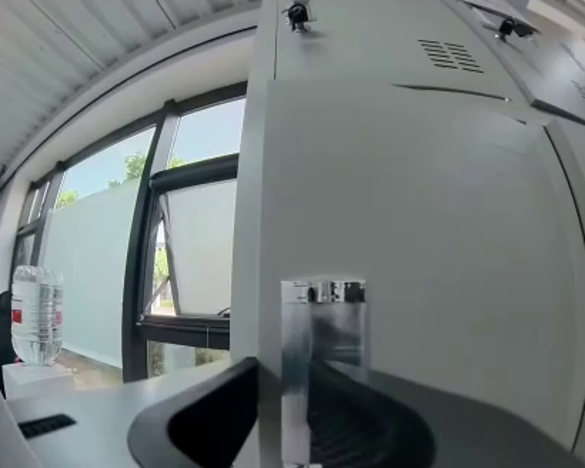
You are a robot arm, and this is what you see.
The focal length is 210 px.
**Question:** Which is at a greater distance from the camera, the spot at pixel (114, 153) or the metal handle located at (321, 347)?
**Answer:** the spot at pixel (114, 153)

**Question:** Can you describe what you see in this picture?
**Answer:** My black gripper fingers are in front of a pale cabinet with a shiny metal fitting, with dark-framed windows and a big bottle off to the left.

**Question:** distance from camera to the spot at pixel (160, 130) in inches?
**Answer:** roughly 48.0 inches

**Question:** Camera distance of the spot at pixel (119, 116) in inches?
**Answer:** roughly 52.6 inches

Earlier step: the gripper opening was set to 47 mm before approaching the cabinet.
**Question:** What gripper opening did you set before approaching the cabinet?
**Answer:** 47 mm

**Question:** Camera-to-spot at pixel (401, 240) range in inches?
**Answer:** roughly 5.3 inches

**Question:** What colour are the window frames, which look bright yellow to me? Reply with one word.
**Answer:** Black

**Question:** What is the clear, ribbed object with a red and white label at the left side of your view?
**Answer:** It is a large plastic water bottle.

